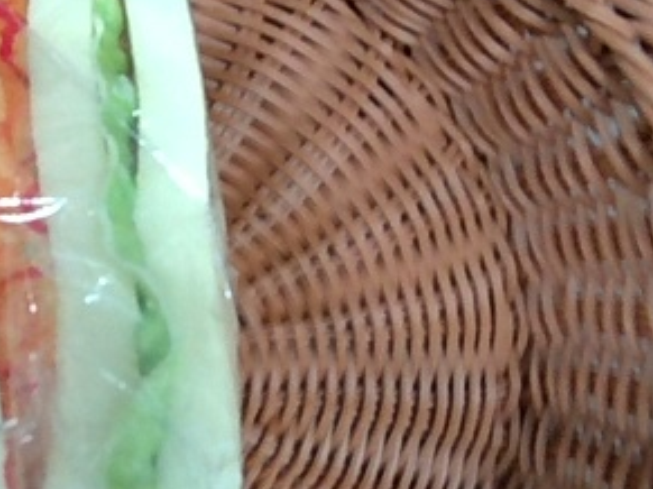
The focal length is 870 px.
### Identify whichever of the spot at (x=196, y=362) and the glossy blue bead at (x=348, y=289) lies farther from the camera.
no glossy blue bead in this image

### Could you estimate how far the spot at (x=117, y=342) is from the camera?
12 cm

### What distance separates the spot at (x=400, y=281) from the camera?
23 cm

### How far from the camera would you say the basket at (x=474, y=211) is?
23 cm

